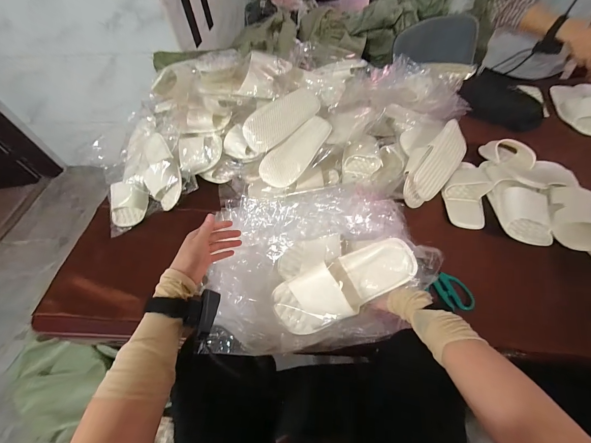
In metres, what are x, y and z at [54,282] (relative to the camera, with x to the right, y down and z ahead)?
(-0.578, 0.147, 0.614)

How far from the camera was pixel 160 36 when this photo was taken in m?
1.271

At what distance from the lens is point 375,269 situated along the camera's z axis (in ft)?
1.535

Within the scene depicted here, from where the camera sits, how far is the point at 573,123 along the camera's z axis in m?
0.830

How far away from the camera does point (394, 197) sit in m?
0.672

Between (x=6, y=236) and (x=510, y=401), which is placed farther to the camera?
(x=6, y=236)

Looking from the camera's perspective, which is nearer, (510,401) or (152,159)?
(510,401)

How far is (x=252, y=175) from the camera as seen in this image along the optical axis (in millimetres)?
764

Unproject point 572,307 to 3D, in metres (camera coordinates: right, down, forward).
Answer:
(0.573, 0.177, 0.531)

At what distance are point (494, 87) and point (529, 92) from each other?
111 mm

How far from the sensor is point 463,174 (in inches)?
28.01

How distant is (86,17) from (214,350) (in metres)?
1.683

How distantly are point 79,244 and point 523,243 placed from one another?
1.063 meters

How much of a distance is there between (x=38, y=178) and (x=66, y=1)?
1.361m

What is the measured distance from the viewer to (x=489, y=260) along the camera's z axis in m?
0.614

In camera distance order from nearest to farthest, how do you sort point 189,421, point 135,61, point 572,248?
point 189,421, point 572,248, point 135,61

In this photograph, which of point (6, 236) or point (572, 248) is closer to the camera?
point (572, 248)

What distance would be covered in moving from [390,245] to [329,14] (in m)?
2.184

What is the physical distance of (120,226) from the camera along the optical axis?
0.683 meters

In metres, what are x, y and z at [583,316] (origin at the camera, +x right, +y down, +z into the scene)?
(0.582, 0.193, 0.519)

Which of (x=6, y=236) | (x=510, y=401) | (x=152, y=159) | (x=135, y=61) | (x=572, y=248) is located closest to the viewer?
(x=510, y=401)

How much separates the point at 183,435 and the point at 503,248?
72.8cm

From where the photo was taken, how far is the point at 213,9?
161.8cm
